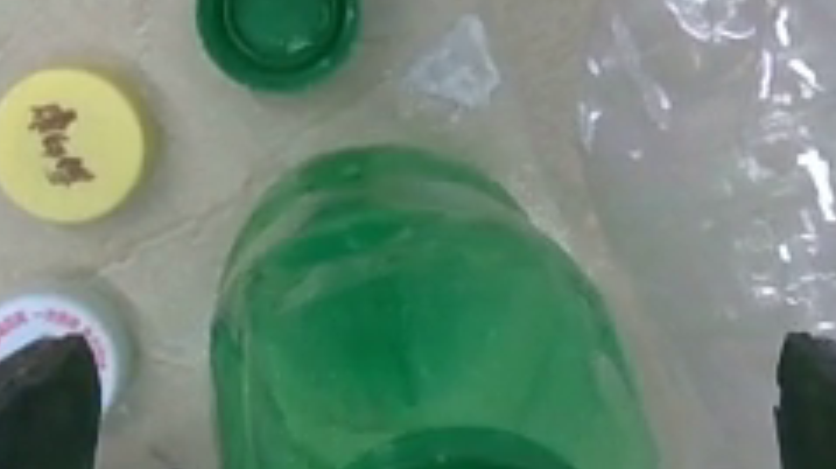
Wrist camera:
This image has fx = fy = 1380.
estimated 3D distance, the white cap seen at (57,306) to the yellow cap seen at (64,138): 32 mm
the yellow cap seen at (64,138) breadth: 29 mm
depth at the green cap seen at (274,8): 260 mm
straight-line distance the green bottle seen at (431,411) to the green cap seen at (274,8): 130 mm
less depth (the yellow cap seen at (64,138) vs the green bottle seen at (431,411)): the green bottle
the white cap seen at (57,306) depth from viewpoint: 259 mm
